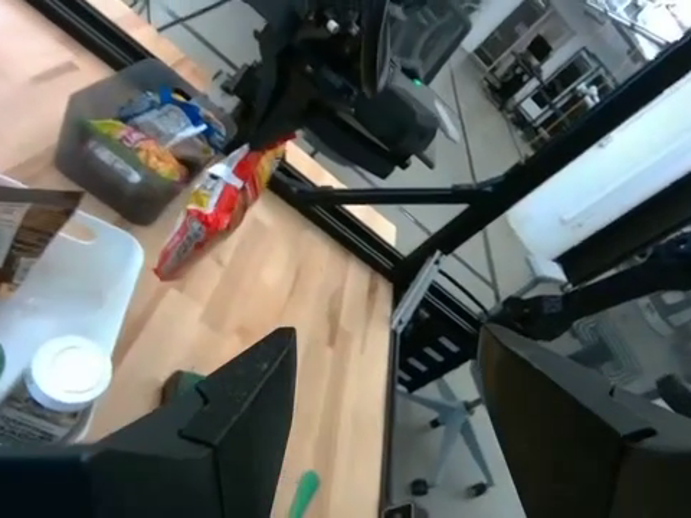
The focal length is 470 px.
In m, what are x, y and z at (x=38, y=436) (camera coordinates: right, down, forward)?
(-0.189, 0.109, 0.283)

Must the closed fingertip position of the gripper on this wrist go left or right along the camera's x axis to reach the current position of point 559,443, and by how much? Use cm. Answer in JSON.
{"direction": "right", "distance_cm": 2.3}

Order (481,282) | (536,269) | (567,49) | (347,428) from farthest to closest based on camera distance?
(567,49) → (481,282) → (536,269) → (347,428)

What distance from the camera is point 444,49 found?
200.8 cm

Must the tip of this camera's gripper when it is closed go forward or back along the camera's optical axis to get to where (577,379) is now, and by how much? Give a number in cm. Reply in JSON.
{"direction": "back", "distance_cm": 3.3}

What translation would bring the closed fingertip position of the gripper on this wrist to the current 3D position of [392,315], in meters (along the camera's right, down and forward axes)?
(0.066, 0.074, 0.658)

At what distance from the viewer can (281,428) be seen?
9.0cm

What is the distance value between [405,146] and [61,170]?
1.291 ft

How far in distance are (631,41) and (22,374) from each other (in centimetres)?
559.9

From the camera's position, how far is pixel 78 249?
16.29 inches

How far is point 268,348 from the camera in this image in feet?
0.298

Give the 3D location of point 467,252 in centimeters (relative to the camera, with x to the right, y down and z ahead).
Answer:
(90.9, -4.8, 348.1)

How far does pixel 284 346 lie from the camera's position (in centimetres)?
9.2

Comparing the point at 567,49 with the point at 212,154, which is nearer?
the point at 212,154

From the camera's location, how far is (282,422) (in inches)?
3.54

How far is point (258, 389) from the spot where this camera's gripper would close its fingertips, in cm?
4.3

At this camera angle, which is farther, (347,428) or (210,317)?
(347,428)

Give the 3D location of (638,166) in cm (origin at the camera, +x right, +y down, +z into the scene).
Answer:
(238.2, -75.5, 375.2)

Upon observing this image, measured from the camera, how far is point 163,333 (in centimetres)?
46.8

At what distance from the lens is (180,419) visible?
0.064 meters

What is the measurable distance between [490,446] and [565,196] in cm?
276.8

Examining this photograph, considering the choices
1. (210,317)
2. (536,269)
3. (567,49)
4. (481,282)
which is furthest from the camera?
(567,49)

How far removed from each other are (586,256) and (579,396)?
170.41 inches

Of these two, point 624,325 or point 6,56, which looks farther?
point 624,325

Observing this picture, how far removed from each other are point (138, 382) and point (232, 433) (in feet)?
1.334

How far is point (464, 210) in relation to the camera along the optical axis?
73.9 centimetres

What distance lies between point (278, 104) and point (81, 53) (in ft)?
1.519
